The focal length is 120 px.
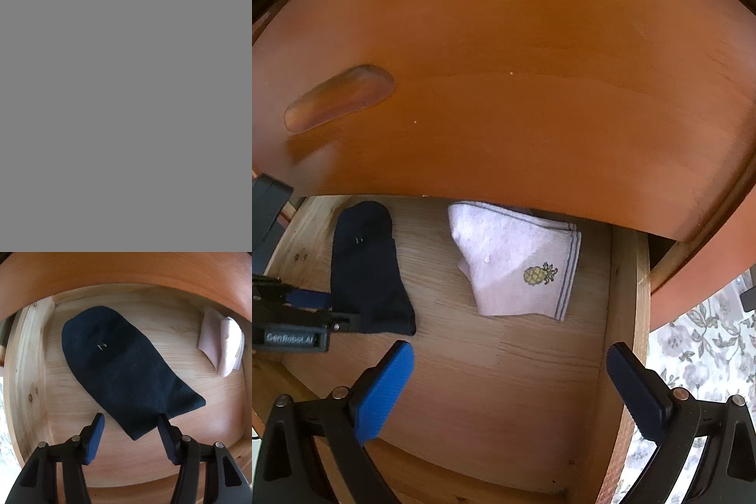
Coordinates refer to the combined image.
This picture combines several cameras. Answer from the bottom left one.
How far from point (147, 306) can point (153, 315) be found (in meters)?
0.017

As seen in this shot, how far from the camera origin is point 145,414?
0.380 feet

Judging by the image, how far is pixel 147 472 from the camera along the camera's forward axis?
112 mm

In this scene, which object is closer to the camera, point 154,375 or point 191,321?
point 154,375

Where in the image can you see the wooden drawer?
(25,372)

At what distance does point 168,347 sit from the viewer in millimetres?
133

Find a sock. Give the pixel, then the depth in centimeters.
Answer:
(122, 368), 12.0 centimeters

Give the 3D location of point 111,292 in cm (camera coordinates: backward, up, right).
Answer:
(-13.1, 11.6, -2.0)

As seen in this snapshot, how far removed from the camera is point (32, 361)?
99 millimetres

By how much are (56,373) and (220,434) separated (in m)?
0.239

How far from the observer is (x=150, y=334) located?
0.436ft

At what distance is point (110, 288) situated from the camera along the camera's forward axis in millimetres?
123

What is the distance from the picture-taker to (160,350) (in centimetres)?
13.1

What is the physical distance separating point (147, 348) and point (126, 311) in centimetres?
5.7

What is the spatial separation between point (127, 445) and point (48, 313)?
0.194m

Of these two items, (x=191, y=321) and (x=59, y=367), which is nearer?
(x=59, y=367)

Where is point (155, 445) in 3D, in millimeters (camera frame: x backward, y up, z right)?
(-116, -76, 33)

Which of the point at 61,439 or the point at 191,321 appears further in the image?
the point at 191,321

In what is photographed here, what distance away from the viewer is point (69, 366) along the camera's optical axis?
0.387 feet
